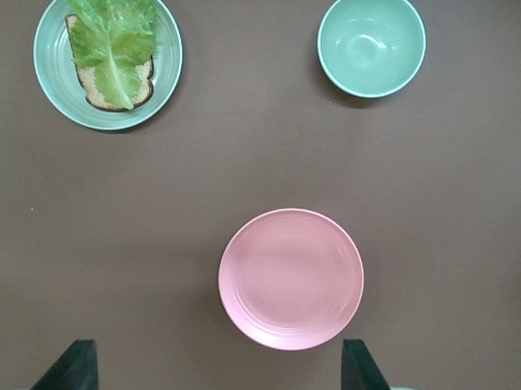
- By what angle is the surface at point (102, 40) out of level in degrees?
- Approx. 4°
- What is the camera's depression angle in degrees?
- Approx. 86°
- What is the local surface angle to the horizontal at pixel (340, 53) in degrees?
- Approx. 15°
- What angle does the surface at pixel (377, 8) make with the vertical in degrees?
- Approx. 64°
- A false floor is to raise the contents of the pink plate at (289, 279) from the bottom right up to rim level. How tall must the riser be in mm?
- Approx. 23 millimeters
